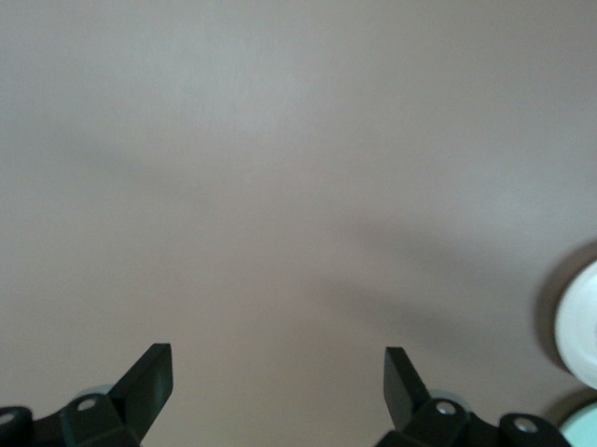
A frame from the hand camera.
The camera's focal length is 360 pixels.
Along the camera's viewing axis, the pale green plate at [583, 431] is 47 cm out.
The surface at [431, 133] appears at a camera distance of 43 cm.
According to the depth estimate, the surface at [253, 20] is 42 cm from the camera.
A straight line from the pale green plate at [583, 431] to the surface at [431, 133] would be 43 cm long.
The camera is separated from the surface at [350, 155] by 44 cm.
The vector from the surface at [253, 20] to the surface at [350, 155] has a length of 19 cm.
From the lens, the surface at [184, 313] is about 50 cm away.
